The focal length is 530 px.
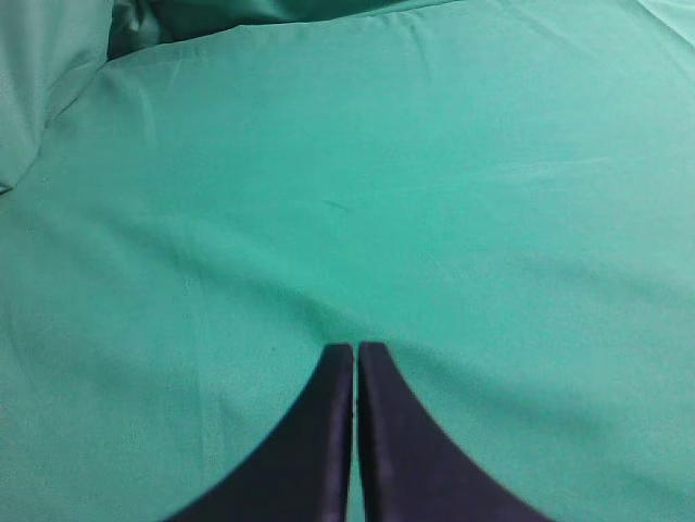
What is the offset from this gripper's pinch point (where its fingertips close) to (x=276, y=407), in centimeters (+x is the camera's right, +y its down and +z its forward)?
(-3.7, 4.8, 14.1)

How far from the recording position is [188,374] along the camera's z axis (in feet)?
0.914

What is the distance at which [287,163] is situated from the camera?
393mm

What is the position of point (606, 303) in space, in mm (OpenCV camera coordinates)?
(137, 32, 285)

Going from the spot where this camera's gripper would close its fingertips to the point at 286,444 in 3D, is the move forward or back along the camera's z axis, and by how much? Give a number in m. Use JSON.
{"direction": "back", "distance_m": 0.042}

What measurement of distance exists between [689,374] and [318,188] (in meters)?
0.238

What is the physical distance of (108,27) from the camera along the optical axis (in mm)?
510

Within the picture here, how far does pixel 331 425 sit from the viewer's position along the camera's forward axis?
83 mm

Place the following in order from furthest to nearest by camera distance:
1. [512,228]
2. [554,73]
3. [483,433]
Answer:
1. [554,73]
2. [512,228]
3. [483,433]

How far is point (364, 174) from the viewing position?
1.240 feet

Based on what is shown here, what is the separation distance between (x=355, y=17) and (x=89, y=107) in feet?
0.885

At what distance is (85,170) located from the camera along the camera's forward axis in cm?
40.8

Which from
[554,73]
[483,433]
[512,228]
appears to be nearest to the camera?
[483,433]

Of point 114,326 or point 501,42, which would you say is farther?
point 501,42

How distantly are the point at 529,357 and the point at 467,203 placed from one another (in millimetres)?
116

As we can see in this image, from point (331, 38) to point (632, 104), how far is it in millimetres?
273

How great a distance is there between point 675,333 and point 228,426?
8.91 inches

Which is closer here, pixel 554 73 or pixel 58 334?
pixel 58 334

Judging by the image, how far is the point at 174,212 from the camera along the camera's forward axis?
36.5cm

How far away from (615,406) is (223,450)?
7.16 inches

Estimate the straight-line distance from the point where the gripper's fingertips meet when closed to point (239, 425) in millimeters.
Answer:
158

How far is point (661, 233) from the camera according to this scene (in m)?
0.318

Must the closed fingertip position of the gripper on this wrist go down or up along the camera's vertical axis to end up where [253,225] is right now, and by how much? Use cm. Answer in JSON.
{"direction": "up", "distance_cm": 4.3}

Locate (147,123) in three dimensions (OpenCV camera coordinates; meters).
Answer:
(-0.167, -0.100, 0.447)

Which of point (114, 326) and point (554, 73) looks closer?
point (114, 326)

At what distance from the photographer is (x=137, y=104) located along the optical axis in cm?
46.8

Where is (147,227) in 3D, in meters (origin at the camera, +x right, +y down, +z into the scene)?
(-0.133, -0.010, 0.357)
